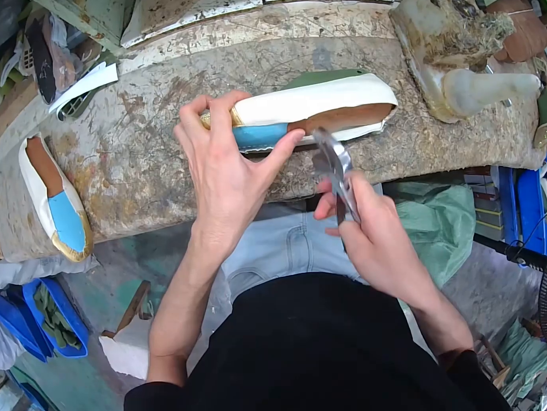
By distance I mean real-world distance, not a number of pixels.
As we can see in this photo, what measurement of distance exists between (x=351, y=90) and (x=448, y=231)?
77.0 cm

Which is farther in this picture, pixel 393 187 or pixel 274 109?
pixel 393 187

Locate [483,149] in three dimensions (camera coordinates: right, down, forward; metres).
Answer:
(0.374, -0.102, 0.308)

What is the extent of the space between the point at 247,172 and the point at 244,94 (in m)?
0.08

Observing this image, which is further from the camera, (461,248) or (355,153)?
(461,248)

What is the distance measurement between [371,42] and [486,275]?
1.73m

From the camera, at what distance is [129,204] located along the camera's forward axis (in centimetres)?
31.8

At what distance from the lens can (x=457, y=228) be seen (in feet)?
2.24

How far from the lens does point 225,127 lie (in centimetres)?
22.0

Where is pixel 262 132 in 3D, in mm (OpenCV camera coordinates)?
(-12, -76, 248)

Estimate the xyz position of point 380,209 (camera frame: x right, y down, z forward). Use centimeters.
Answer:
(9.9, 0.4, 21.2)

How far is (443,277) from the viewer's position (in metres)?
0.66

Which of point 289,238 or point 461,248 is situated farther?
point 461,248

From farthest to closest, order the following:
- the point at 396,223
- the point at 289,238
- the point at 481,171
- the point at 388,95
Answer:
the point at 481,171 > the point at 289,238 > the point at 388,95 > the point at 396,223

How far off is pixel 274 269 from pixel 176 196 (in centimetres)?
24.4

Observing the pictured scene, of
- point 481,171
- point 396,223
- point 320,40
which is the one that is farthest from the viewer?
point 481,171

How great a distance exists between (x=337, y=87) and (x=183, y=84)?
20.7 cm

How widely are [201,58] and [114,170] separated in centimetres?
20.5

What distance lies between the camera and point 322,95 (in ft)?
0.73

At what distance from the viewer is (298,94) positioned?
226 mm

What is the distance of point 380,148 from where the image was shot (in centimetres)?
30.9

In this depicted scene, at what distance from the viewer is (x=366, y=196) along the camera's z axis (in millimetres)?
219

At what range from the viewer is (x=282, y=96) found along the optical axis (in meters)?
0.23
